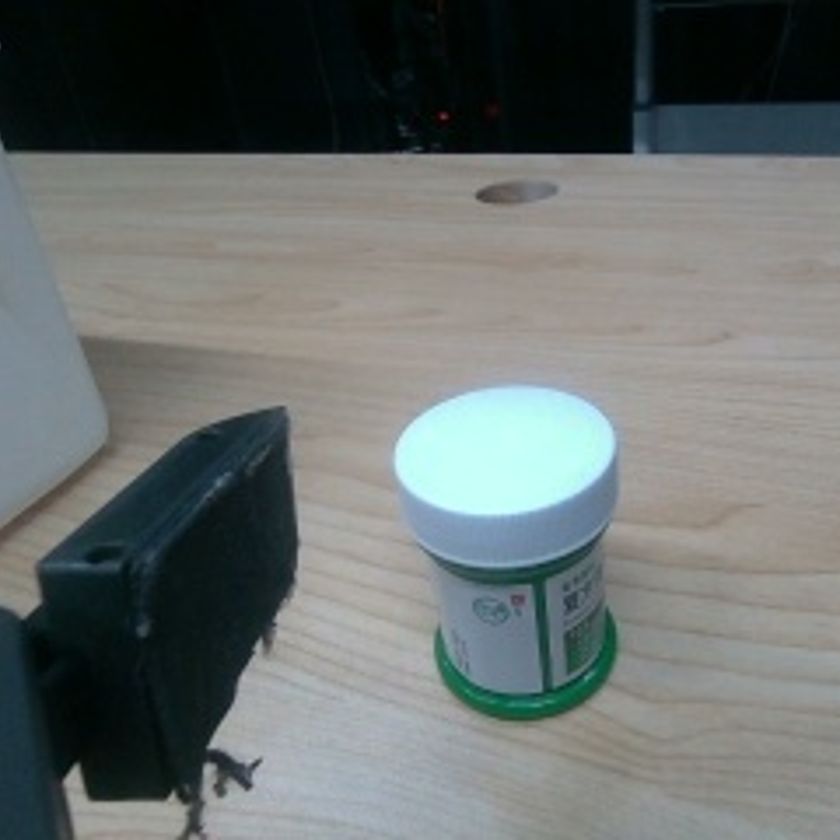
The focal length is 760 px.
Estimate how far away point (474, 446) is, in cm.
14.0
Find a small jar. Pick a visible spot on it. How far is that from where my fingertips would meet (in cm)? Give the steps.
Where the fingertips would meet: at (573, 463), depth ≈ 11.2 cm
Small jar: at (505, 453), depth ≈ 13.9 cm
Forward = object depth - fingertip depth = 13.9 - 11.2 = 2.7 cm
Right of the fingertips ≈ -1.0 cm
Down from the fingertips ≈ 0.0 cm
Straight-line distance = √(forward² + right² + down²) = √(2.7² + (-1.0)² + 0.0²) = 2.9 cm
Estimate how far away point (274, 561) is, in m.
0.088
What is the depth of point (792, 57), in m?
1.517
